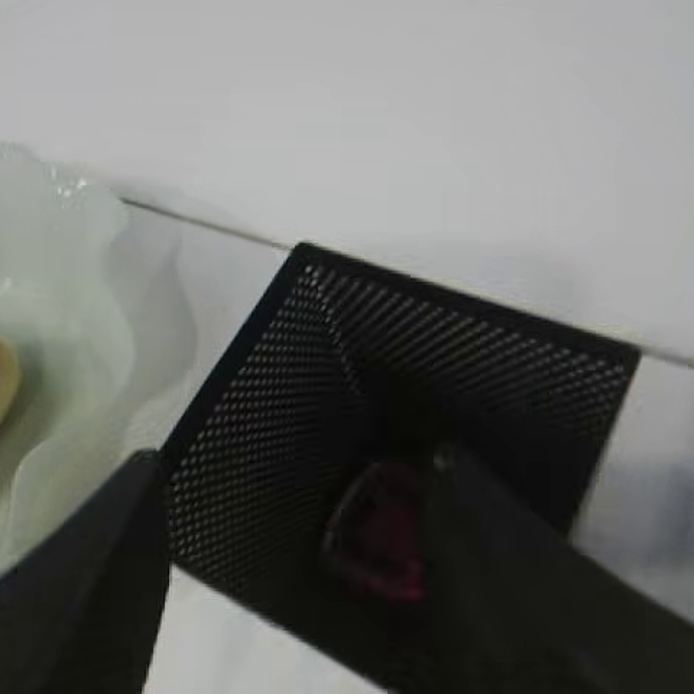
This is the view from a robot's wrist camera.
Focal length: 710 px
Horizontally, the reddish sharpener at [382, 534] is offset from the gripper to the right.
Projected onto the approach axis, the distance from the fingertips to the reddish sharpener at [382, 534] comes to 0.06 metres.
